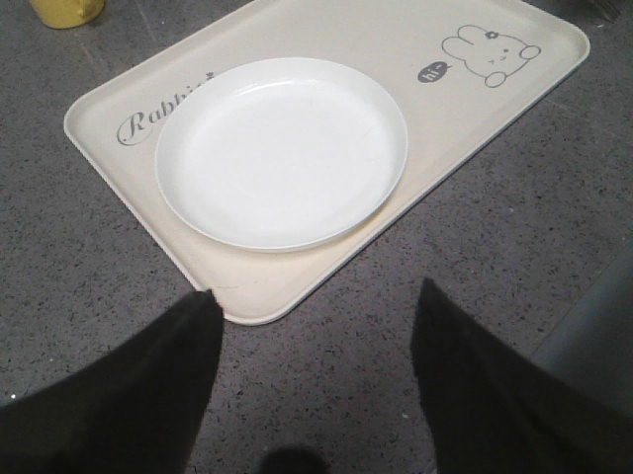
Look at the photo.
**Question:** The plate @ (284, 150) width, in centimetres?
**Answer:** I'd estimate 18.1 cm.

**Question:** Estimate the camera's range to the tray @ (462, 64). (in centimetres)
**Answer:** Approximately 41.3 cm.

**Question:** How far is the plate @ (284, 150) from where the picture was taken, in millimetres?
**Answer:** Roughly 370 mm from the viewpoint.

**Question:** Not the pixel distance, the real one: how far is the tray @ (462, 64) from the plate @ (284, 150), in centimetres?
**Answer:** Straight line: 17.3 cm.

